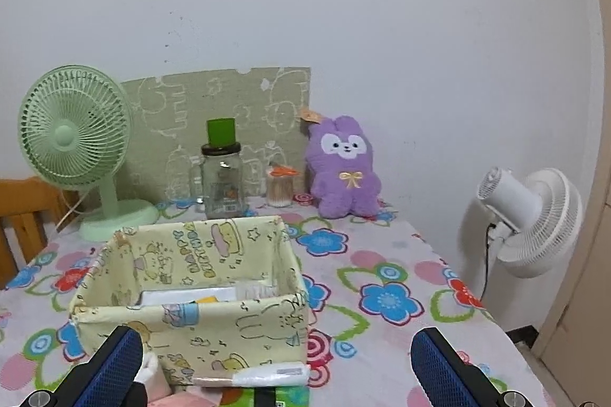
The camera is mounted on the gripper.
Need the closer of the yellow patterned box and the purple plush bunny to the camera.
the yellow patterned box
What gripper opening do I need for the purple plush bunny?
about 11.4 centimetres
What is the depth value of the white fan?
about 56.4 centimetres
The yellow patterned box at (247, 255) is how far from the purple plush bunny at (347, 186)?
about 28.4 centimetres
